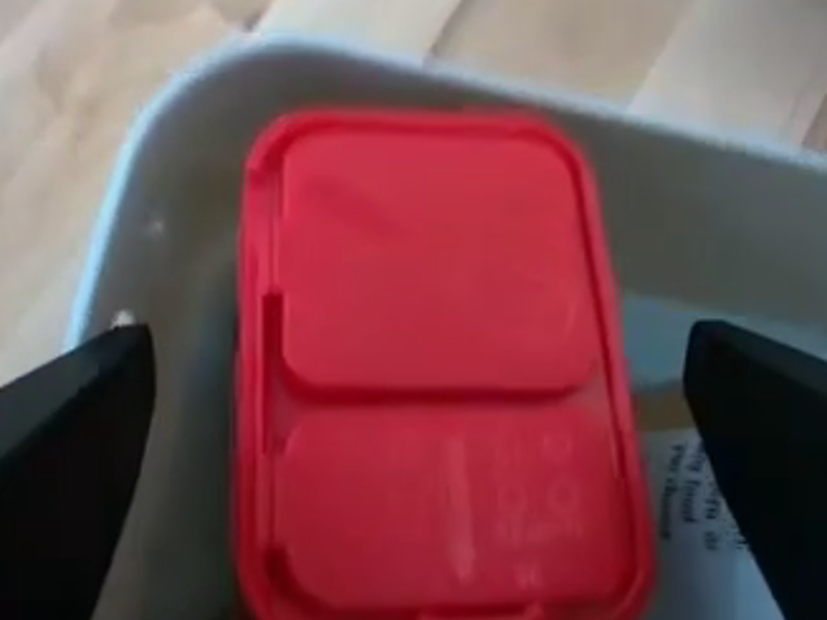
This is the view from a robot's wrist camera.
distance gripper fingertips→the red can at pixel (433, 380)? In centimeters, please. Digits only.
1.5
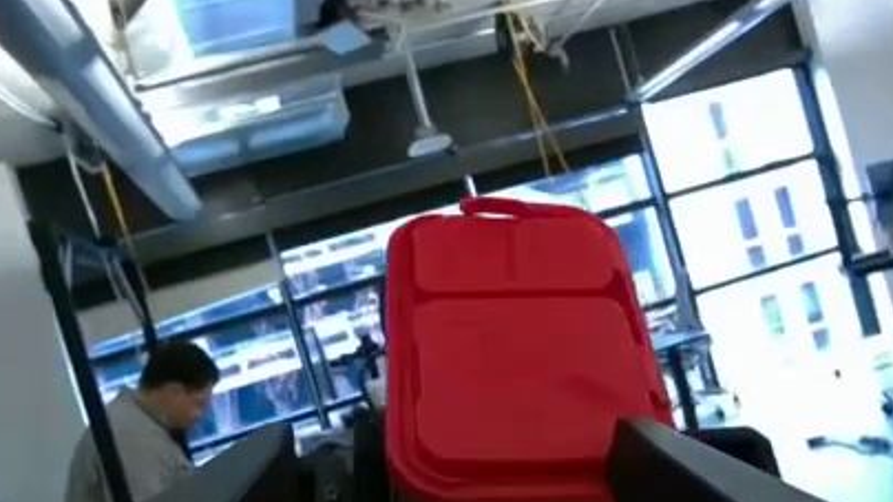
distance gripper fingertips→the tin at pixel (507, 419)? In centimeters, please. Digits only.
1.4
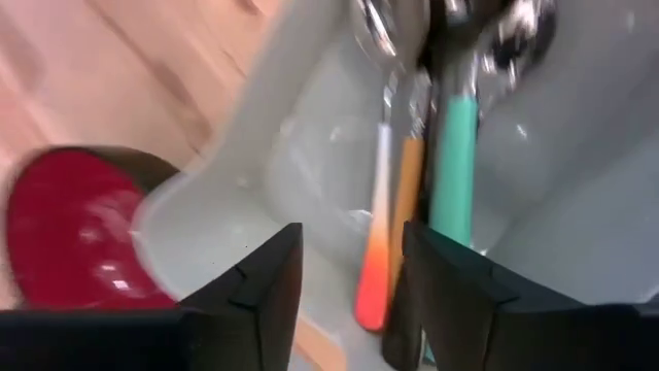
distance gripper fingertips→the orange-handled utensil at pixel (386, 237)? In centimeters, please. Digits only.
4.5
